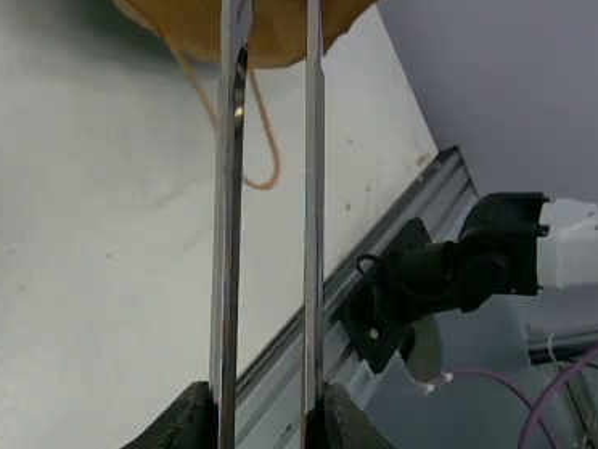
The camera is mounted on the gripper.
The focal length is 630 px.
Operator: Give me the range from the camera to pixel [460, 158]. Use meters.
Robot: 0.841 m
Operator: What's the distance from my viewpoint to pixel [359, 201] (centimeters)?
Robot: 60.8 cm
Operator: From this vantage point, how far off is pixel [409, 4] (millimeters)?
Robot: 792 mm
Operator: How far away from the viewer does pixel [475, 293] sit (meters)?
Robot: 0.518 m
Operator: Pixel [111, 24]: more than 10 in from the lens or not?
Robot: Yes
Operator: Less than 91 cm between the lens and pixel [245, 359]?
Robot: Yes
